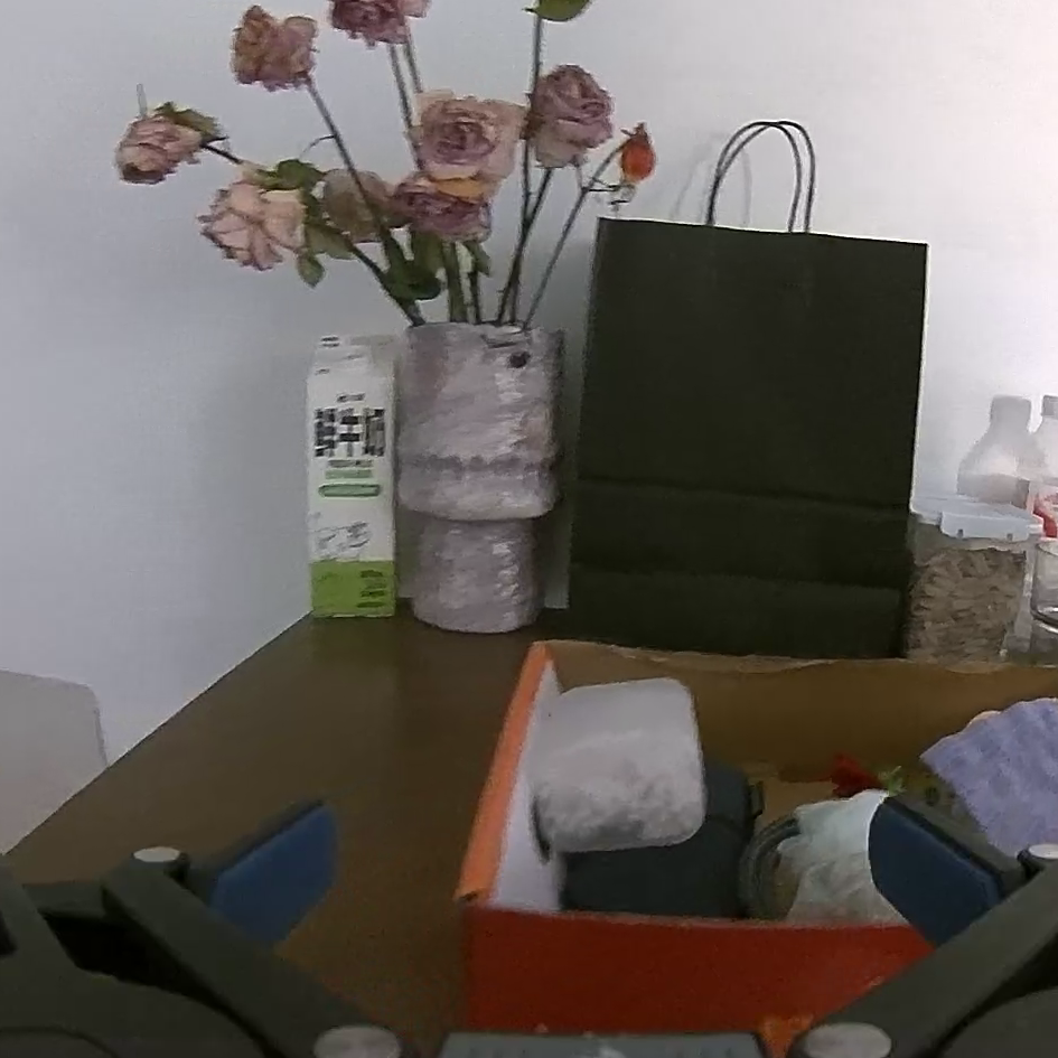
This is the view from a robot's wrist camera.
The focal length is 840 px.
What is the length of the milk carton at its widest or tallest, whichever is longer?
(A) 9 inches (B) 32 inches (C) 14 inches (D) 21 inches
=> (A)
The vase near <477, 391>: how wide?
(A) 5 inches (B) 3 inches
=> (A)
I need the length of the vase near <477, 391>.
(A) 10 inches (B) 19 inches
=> (A)
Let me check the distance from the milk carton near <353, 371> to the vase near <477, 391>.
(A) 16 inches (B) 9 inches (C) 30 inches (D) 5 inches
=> (D)
